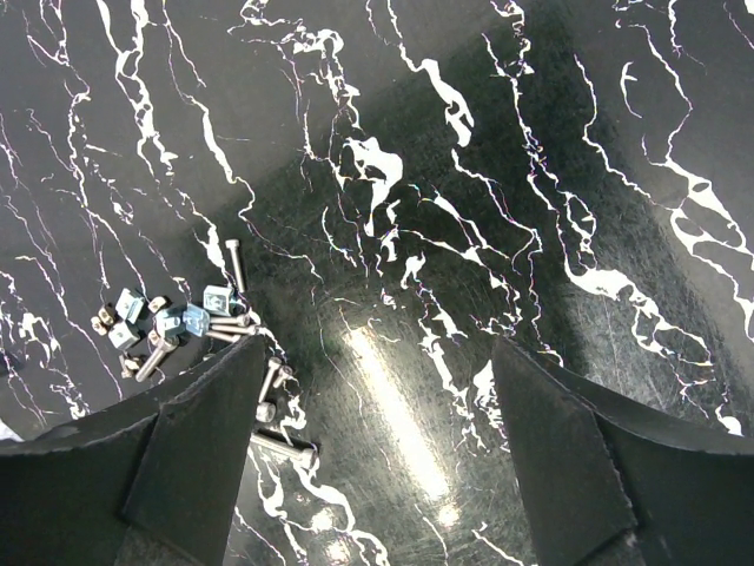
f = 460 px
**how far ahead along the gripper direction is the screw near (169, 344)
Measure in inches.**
3.7

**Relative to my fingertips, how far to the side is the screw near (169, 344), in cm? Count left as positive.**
14.6

